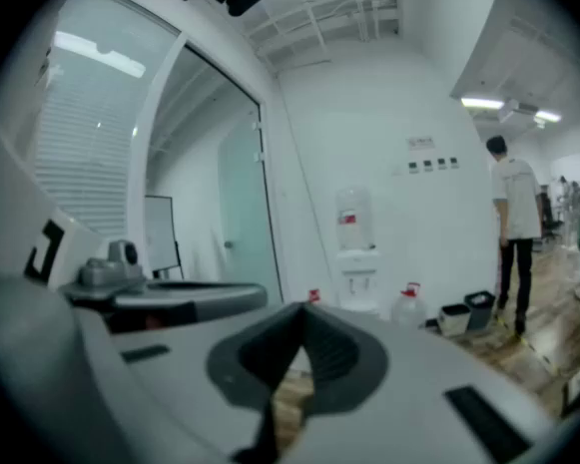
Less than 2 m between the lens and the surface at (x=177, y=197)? No.
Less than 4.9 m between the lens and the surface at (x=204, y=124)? Yes.
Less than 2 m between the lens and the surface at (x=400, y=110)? Yes.
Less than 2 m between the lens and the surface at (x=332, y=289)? Yes.
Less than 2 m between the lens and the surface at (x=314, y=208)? Yes.
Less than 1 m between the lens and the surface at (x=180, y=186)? No.
